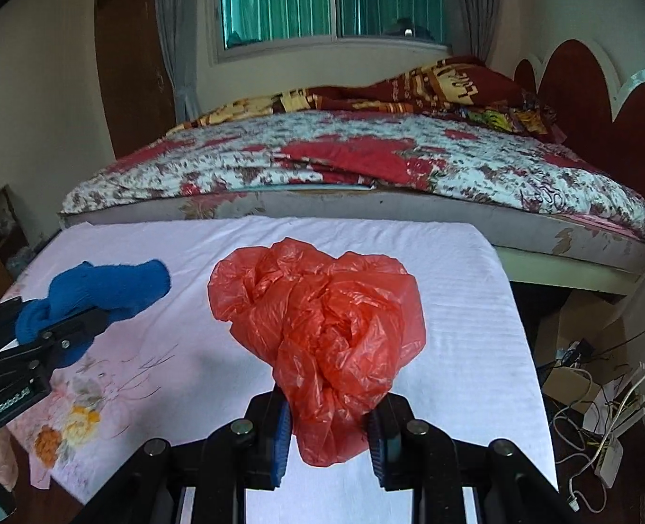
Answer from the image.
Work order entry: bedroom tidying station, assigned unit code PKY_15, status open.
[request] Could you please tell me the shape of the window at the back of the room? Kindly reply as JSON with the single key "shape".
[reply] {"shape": "rectangular"}
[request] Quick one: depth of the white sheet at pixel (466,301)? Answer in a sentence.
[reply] From the lens, the white sheet at pixel (466,301) is about 0.340m away.
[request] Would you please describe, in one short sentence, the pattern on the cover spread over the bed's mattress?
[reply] It has a red and white floral pattern.
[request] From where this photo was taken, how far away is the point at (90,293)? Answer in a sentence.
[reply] The depth at the point at (90,293) is 0.137m.
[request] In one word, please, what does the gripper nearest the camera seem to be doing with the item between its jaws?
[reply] Holding
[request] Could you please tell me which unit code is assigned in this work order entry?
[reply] The assigned unit code is PKY_15.
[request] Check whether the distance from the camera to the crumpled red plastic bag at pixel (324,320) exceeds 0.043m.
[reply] yes
